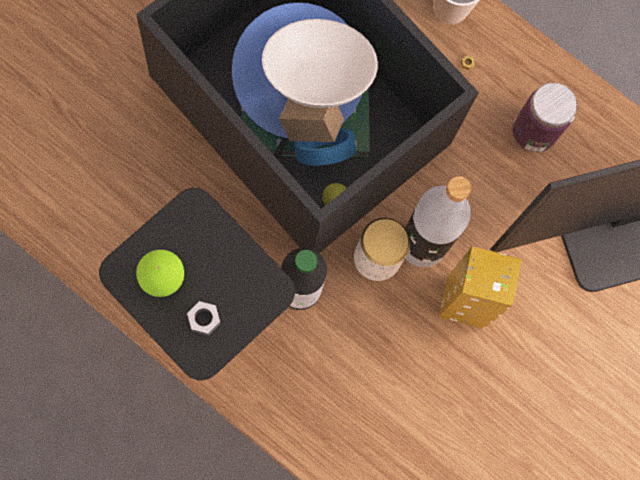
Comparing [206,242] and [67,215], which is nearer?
[206,242]

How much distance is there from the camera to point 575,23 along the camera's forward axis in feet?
8.575

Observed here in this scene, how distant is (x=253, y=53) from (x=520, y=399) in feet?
2.190

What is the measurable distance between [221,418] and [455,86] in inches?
41.68

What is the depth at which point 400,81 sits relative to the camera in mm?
1708

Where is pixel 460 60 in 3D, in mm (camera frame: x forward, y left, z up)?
(1789, -233, 297)

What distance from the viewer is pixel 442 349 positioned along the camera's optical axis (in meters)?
1.665

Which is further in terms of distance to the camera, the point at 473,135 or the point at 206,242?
the point at 473,135

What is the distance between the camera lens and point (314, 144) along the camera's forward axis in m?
1.689

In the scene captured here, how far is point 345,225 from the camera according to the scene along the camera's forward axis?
165.1 cm

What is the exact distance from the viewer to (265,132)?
1.700 metres

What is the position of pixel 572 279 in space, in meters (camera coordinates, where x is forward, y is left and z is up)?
(1.707, -0.399, -0.062)

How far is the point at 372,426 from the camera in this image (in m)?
1.628

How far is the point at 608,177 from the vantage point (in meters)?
1.299

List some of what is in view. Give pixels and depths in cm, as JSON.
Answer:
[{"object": "box", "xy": [480, 287], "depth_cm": 149.9}, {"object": "bowl", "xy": [319, 63], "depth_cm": 161.4}]

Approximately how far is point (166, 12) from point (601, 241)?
76.2 cm

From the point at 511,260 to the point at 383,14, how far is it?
40.8cm

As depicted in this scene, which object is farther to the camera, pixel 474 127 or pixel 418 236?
pixel 474 127
